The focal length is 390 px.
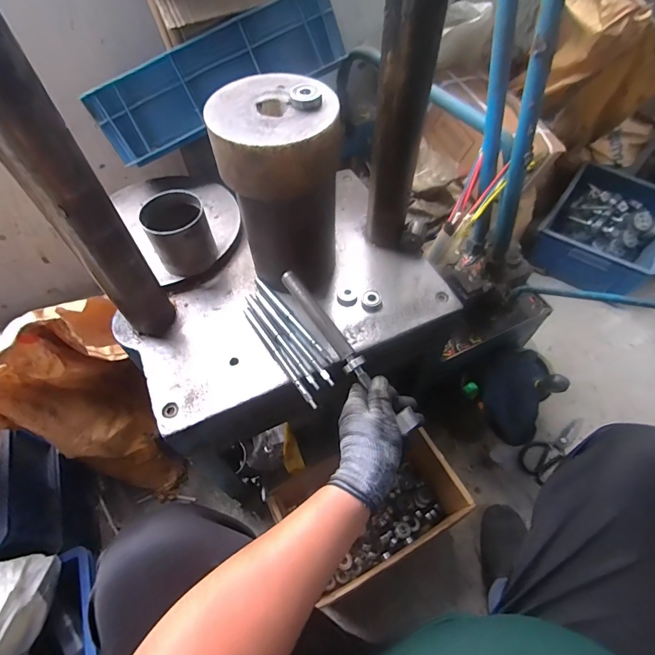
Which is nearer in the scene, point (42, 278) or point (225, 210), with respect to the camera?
point (225, 210)

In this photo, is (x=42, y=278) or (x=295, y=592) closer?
(x=295, y=592)

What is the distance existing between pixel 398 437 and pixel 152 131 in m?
0.62

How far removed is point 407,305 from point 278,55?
18.45 inches

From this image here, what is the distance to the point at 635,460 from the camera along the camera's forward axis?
434 mm

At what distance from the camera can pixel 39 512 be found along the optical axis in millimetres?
660

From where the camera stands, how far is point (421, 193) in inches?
32.56

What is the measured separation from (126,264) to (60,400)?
0.33 m

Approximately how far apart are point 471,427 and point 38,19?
1.12 meters

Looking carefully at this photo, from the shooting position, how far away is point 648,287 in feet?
3.87

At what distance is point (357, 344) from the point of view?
55.7 cm

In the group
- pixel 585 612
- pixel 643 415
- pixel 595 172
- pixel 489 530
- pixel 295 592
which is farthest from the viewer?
pixel 595 172

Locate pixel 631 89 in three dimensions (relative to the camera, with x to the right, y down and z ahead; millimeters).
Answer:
(719, -562, 920)

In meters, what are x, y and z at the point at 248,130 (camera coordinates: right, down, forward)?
(-0.082, -0.203, 0.401)

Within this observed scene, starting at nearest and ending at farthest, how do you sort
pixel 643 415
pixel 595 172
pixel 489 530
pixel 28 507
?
pixel 28 507, pixel 489 530, pixel 643 415, pixel 595 172

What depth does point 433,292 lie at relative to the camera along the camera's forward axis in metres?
0.60

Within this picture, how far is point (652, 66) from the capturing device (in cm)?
85.2

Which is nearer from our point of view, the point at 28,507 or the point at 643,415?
the point at 28,507

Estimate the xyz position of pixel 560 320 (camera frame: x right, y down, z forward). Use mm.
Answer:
(615, -18, 1029)

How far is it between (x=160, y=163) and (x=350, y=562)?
3.366ft

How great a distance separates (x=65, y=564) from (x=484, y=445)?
0.86m

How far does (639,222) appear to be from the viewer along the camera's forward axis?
3.673 ft

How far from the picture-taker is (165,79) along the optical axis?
24.18 inches
